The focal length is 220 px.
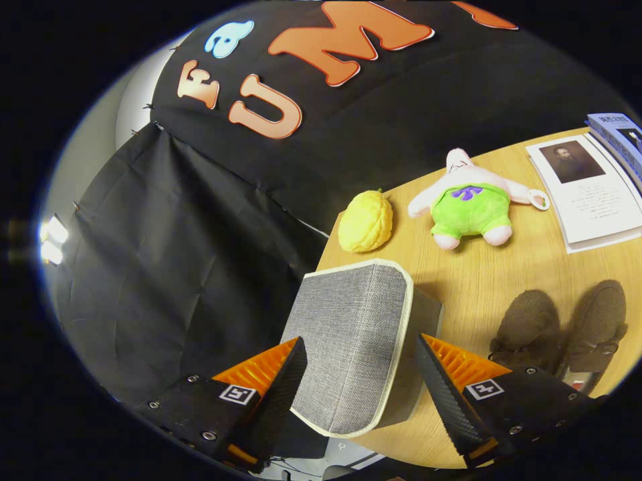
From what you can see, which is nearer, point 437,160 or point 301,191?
point 437,160

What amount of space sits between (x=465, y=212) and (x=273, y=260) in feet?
3.171

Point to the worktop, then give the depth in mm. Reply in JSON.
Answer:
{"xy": [493, 280], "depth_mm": 259}

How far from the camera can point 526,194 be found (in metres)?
0.246

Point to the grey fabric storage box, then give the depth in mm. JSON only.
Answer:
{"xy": [354, 341], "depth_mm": 206}

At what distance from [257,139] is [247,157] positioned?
0.496 feet

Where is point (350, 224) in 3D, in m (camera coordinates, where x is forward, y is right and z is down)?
(0.526, 0.069, -0.046)

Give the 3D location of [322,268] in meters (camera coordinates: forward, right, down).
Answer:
(0.742, 0.002, 0.110)

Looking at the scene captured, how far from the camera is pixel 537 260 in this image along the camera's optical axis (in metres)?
0.206

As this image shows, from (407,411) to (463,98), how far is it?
2.457ft

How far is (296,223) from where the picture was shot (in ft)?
3.837

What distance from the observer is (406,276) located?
22.3cm

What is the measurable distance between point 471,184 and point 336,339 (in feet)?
1.042

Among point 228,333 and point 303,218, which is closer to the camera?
point 228,333

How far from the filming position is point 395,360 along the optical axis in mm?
180

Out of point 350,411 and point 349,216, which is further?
point 349,216

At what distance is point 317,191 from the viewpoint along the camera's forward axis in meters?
0.965

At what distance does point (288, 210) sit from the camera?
1195mm

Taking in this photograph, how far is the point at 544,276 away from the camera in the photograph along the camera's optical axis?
0.605ft
